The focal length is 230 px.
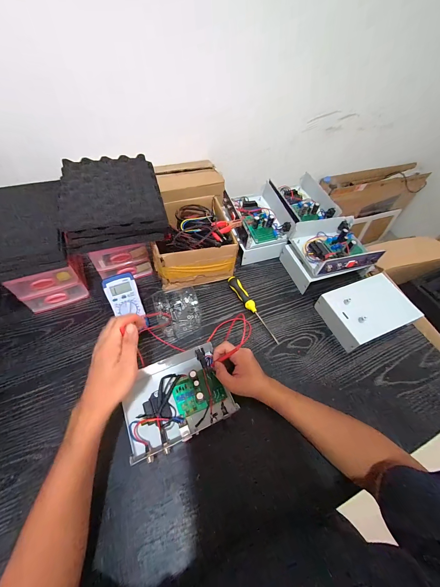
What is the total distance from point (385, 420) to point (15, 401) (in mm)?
767

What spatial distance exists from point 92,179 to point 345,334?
2.268ft

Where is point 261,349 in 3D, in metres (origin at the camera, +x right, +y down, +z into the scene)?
(0.100, 0.135, 0.560)

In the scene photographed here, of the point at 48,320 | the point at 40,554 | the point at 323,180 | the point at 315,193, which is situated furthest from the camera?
the point at 323,180

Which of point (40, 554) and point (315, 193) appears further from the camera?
point (315, 193)

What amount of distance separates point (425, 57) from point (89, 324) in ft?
5.504

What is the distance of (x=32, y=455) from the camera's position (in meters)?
0.424

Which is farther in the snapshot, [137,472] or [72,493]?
[137,472]

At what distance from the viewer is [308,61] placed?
1.516 metres

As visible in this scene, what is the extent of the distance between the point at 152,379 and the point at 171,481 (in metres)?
0.182

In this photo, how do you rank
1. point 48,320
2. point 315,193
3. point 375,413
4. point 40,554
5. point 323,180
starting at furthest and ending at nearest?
point 323,180
point 315,193
point 48,320
point 375,413
point 40,554

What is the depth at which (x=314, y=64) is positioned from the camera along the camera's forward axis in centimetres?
148.7

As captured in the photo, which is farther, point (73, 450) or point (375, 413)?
point (375, 413)

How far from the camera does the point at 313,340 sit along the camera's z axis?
22.84 inches

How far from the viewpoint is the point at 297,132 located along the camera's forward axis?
1.452 m

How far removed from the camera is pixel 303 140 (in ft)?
4.674

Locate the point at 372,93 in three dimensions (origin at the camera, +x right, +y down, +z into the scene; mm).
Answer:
(828, -1084, 1269)

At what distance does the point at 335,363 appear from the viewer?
554 millimetres

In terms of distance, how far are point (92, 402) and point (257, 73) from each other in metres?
1.755

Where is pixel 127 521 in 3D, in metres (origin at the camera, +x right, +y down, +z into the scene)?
(-0.151, 0.375, 0.384)

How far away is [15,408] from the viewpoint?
1.496 feet

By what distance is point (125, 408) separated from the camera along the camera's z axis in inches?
18.03

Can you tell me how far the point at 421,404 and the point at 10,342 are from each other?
0.924 m
